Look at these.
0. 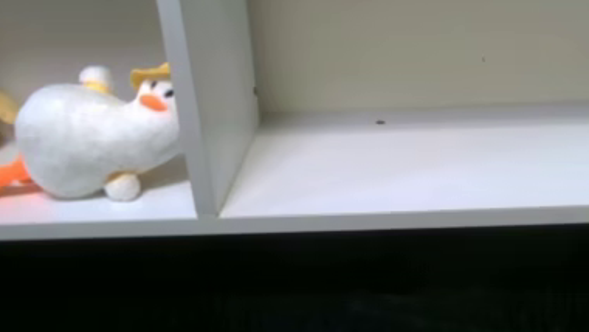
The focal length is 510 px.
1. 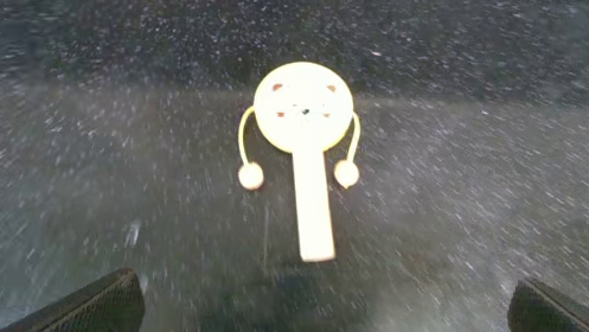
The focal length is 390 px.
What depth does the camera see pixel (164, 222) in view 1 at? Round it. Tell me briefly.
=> Somewhere near 19 centimetres.
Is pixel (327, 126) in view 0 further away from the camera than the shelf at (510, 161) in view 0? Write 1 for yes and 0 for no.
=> 1
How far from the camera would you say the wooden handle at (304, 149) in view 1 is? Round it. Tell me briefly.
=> Around 18 centimetres.
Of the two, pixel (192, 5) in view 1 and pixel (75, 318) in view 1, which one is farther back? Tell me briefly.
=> Pixel (192, 5) in view 1 is more distant.
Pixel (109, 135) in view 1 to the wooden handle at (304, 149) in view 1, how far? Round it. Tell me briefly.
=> Best guess: 10 centimetres.
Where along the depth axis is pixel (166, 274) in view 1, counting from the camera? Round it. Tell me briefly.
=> Looks like 18 centimetres.
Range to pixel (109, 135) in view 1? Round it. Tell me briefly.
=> It's roughly 20 centimetres from the lens.
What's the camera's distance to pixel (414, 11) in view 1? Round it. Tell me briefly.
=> Somewhere near 22 centimetres.
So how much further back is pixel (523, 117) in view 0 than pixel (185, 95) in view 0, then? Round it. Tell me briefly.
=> Around 13 centimetres, I think.
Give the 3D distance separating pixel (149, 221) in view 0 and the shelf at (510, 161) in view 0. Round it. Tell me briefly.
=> Somewhere around 25 centimetres.
